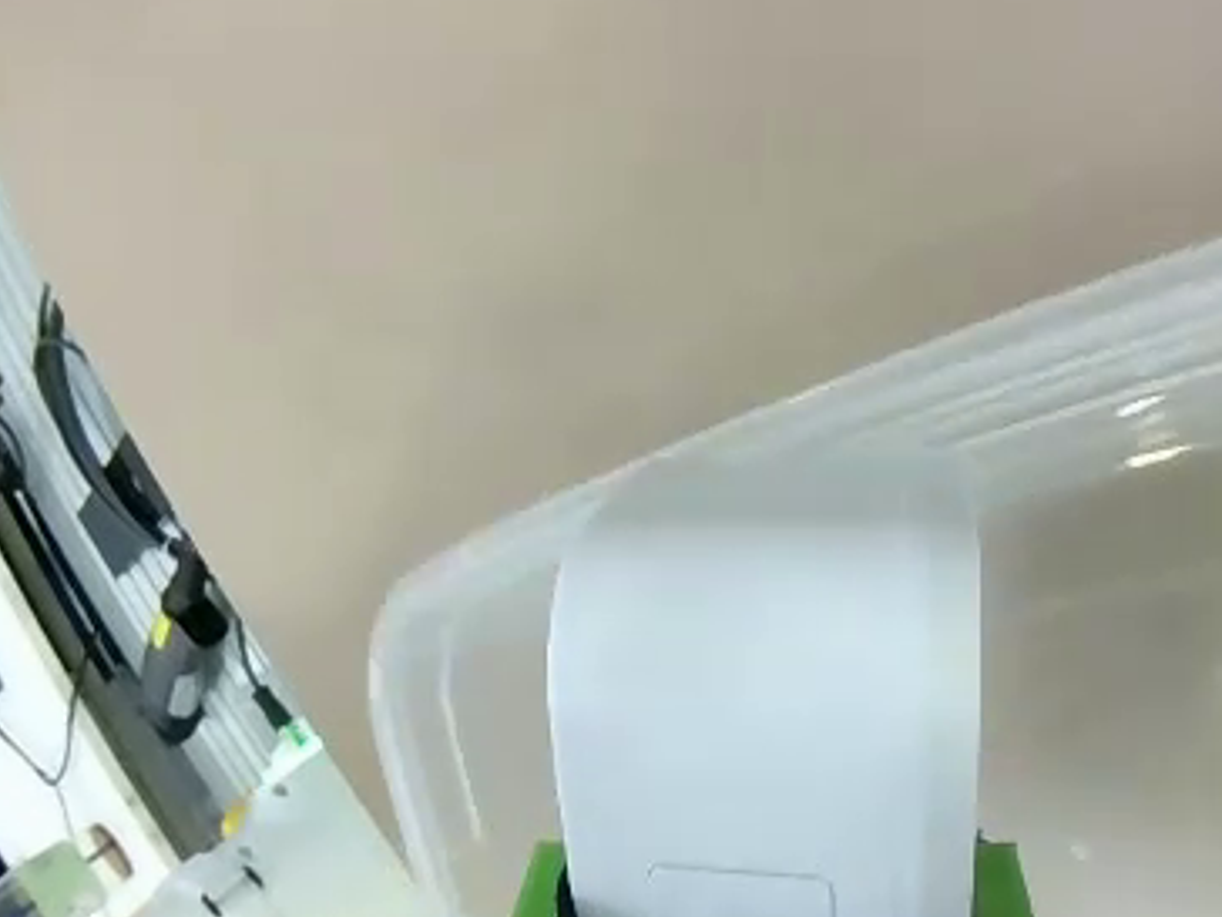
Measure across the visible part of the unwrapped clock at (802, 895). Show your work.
True size ≈ 4.3 cm
Endpoints: (572, 895), (971, 895)
Size in pixels = 971 − 572 = 399 px
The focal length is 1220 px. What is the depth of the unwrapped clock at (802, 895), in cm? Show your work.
Depth = focal length × true size / size in pixels = 1220 × 4.3 / 399 = 13.1 cm
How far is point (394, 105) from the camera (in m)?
0.31
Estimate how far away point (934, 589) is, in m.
0.12
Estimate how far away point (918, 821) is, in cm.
12.0
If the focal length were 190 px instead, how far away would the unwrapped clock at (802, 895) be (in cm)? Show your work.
Depth = focal length × true size / size in pixels = 190 × 4.3 / 399 = 2.0 cm
